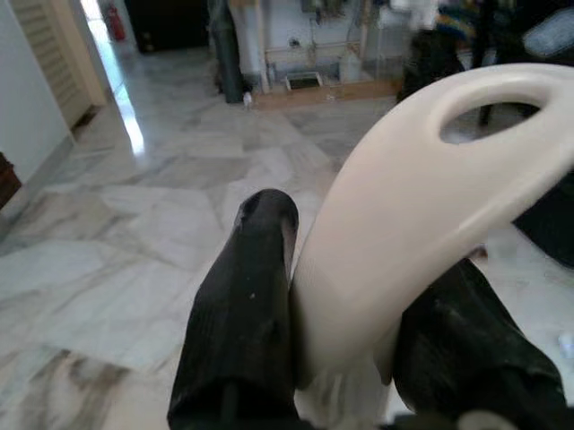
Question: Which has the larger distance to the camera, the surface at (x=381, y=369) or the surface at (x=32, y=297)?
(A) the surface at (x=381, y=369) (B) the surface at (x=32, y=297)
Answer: B

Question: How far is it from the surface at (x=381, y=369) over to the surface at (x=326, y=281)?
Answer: 2.0 cm.

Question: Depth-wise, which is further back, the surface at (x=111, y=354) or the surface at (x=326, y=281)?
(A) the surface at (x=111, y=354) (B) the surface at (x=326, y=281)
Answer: A

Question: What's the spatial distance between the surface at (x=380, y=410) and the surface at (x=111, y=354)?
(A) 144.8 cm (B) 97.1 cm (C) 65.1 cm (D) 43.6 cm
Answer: B

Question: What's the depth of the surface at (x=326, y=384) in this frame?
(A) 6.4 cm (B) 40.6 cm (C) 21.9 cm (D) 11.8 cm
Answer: A

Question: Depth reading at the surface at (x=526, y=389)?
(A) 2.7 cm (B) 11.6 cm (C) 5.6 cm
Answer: C

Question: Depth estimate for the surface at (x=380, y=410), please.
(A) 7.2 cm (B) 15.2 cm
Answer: A

